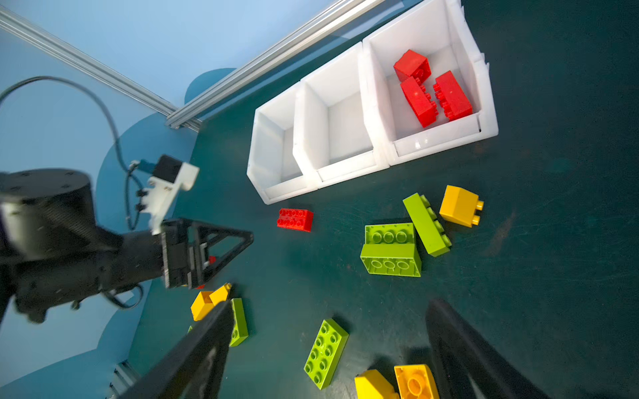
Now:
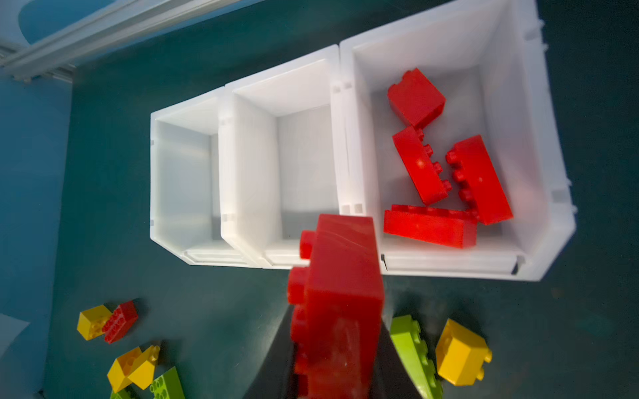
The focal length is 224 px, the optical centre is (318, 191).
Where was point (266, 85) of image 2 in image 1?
[323, 75]
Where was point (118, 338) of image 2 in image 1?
[201, 286]
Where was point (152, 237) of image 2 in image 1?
[247, 174]
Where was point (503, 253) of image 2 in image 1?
[467, 117]
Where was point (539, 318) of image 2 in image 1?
[518, 173]
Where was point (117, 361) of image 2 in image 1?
[200, 294]
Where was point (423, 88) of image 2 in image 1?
[413, 57]
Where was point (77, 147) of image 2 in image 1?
hidden
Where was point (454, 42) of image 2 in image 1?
[426, 29]
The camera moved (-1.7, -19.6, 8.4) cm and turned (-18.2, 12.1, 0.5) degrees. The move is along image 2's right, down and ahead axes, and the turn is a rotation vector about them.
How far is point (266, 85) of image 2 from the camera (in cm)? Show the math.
Match in image 1: (323, 75)
Lens distortion: small, but non-square pixels can throw off triangulation
Depth by eye ≈ 20.9 cm
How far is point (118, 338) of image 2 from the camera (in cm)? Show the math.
Match in image 1: (201, 286)
Lens distortion: small, but non-square pixels can throw off triangulation
Depth by eye ≈ 39.1 cm
